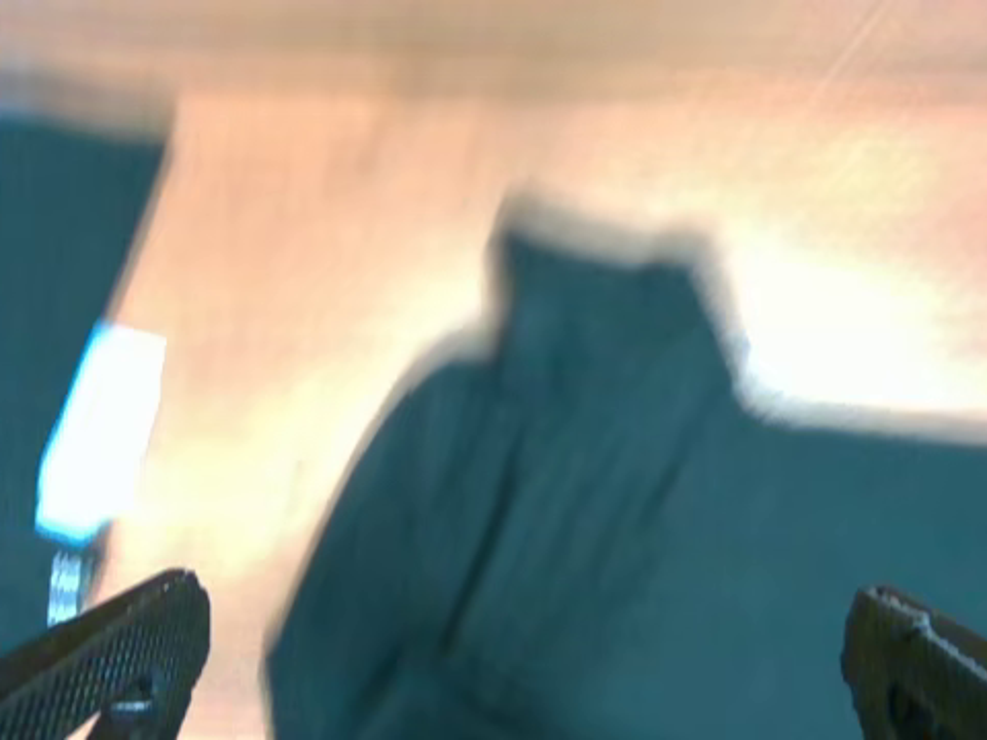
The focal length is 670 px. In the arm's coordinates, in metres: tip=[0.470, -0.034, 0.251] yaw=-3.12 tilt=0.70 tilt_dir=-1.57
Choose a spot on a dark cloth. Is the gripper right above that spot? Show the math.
Dark cloth: at (603, 545)
Where the gripper would land: (518, 557)
Offset right in the picture ≈ 0.044 m
Offset up in the picture ≈ 0.006 m
Picture right, in the arm's axes = (cos(yaw), sin(yaw)) = (cos(-3.12), sin(-3.12)) = (-1.000, -0.022)
Picture up, in the arm's axes = (-sin(yaw), cos(yaw)) = (0.022, -1.000)
Move = offset right · picture right + offset up · picture up = 0.044 · (-1.000, -0.022) + 0.006 · (0.022, -1.000) = (-0.044, -0.007) m
Goal = tip + move = (0.470, -0.034) + (-0.044, -0.007) = (0.426, -0.041) m
Distance to move = √((-0.044)² + (-0.007)²) = 0.045 m
Lined up (within 0.02 m)? 0.045 ≥ 0.02, so no
